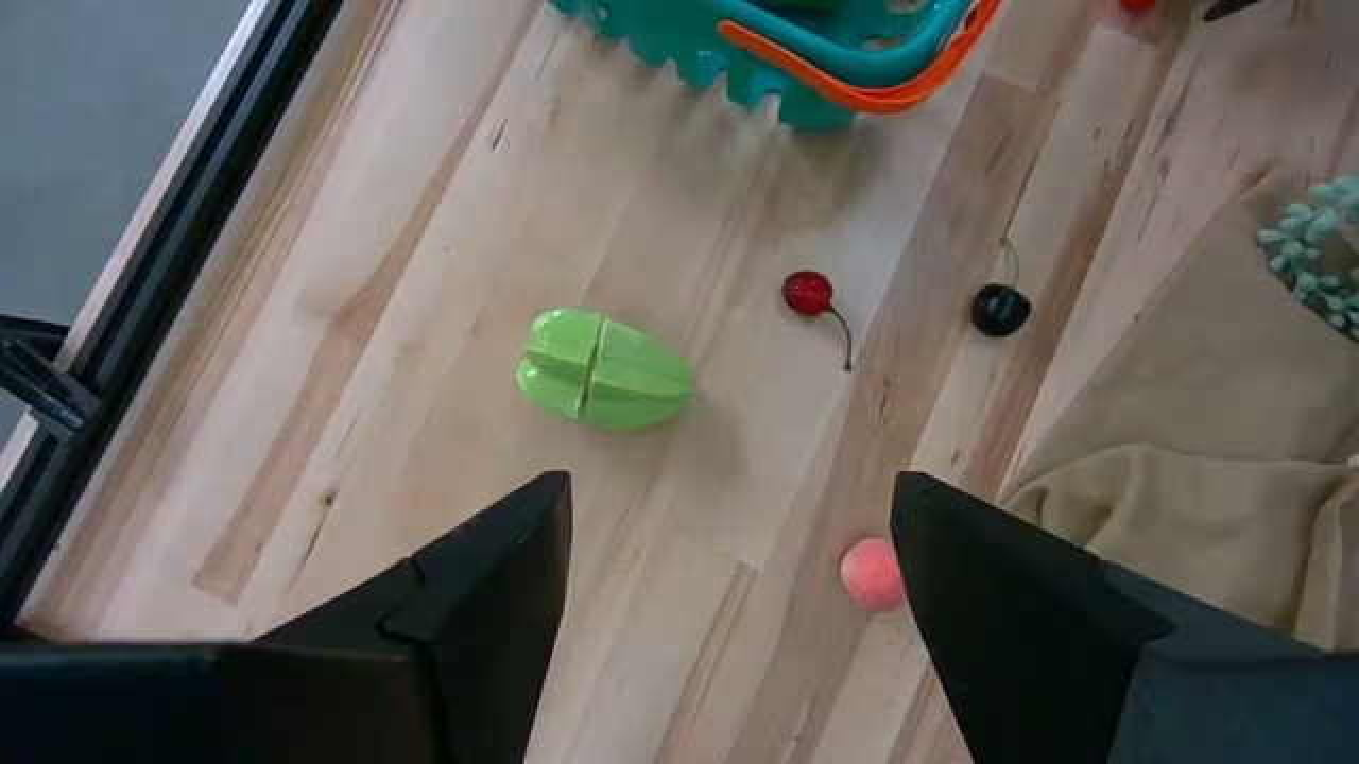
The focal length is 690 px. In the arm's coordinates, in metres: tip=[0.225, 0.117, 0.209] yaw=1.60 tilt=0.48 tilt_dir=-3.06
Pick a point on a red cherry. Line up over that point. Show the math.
Red cherry: at (810, 289)
Going straight down, the gripper lands at: (719, 489)
Error right in the image: about 0.043 m
Error up in the image: about 0.094 m
Image right, in the arm's axes = (cos(yaw), sin(yaw)) = (cos(1.60), sin(1.60)) = (-0.029, 1.000)
Image up, in the arm's axes = (-sin(yaw), cos(yaw)) = (-1.000, -0.029)
Move = error right * image right + error up * image up = 0.043 * (-0.029, 1.000) + 0.094 * (-1.000, -0.029) = (-0.095, 0.040) m
Target = tip + move = (0.225, 0.117) + (-0.095, 0.040) = (0.130, 0.157) m
Distance to move = sqrt((-0.095)^2 + 0.040^2) = 0.103 m
Lined up to begin with (within 0.02 m)? 0.103 >= 0.02, so no
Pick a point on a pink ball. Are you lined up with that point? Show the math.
Pink ball: at (871, 574)
Going straight down, the gripper lands at: (719, 489)
Error right in the image: about 0.066 m
Error up in the image: about -0.037 m
Image right, in the arm's axes = (cos(yaw), sin(yaw)) = (cos(1.60), sin(1.60)) = (-0.029, 1.000)
Image up, in the arm's axes = (-sin(yaw), cos(yaw)) = (-1.000, -0.029)
Move = error right * image right + error up * image up = 0.066 * (-0.029, 1.000) + (-0.037) * (-1.000, -0.029) = (0.035, 0.067) m
Target = tip + move = (0.225, 0.117) + (0.035, 0.067) = (0.260, 0.184) m
Distance to move = sqrt(0.035^2 + 0.067^2) = 0.076 m
Lined up (within 0.02 m)? 0.076 >= 0.02, so no
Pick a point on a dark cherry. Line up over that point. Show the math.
Dark cherry: at (1003, 308)
Going straight down, the gripper lands at: (719, 489)
Error right in the image: about 0.132 m
Error up in the image: about 0.083 m
Image right, in the arm's axes = (cos(yaw), sin(yaw)) = (cos(1.60), sin(1.60)) = (-0.029, 1.000)
Image up, in the arm's axes = (-sin(yaw), cos(yaw)) = (-1.000, -0.029)
Move = error right * image right + error up * image up = 0.132 * (-0.029, 1.000) + 0.083 * (-1.000, -0.029) = (-0.087, 0.130) m
Target = tip + move = (0.225, 0.117) + (-0.087, 0.130) = (0.138, 0.247) m
Distance to move = sqrt((-0.087)^2 + 0.130^2) = 0.156 m
Lined up to begin with (within 0.02 m)? 0.156 >= 0.02, so no
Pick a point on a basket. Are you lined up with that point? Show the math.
Basket: at (786, 51)
Going straight down, the gripper lands at: (719, 489)
Error right in the image: about 0.026 m
Error up in the image: about 0.175 m
Image right, in the arm's axes = (cos(yaw), sin(yaw)) = (cos(1.60), sin(1.60)) = (-0.029, 1.000)
Image up, in the arm's axes = (-sin(yaw), cos(yaw)) = (-1.000, -0.029)
Move = error right * image right + error up * image up = 0.026 * (-0.029, 1.000) + 0.175 * (-1.000, -0.029) = (-0.176, 0.021) m
Target = tip + move = (0.225, 0.117) + (-0.176, 0.021) = (0.049, 0.138) m
Distance to move = sqrt((-0.176)^2 + 0.021^2) = 0.177 m
Lined up (within 0.02 m)? 0.177 >= 0.02, so no
